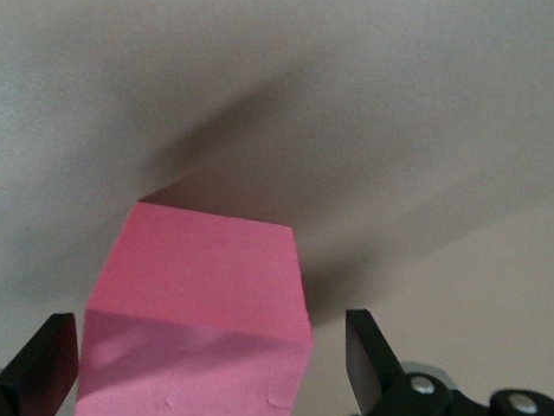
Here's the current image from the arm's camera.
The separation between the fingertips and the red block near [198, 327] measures 0.052 m.
